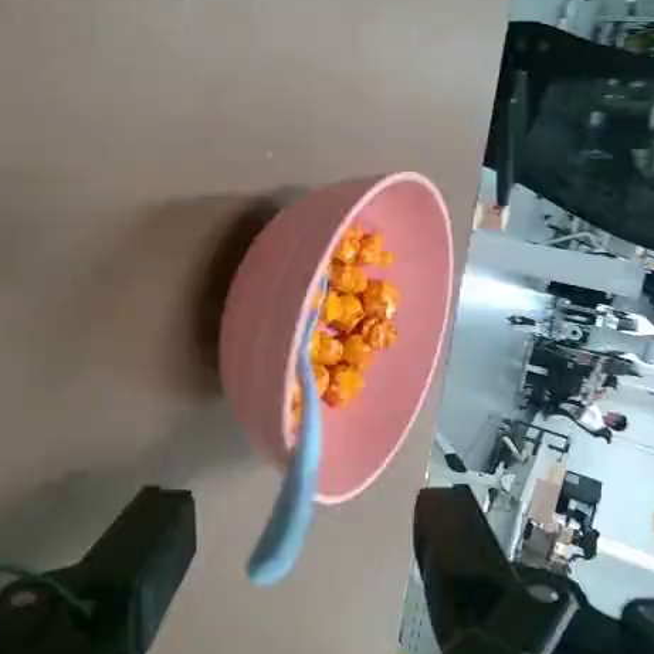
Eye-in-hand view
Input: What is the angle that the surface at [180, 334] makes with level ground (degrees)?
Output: 0
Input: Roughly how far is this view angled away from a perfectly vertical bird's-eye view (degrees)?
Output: 62
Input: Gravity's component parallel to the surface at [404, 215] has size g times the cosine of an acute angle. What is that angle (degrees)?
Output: 18
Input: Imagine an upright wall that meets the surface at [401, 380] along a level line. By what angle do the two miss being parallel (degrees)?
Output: 10
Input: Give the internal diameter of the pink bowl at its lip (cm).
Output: 12.8
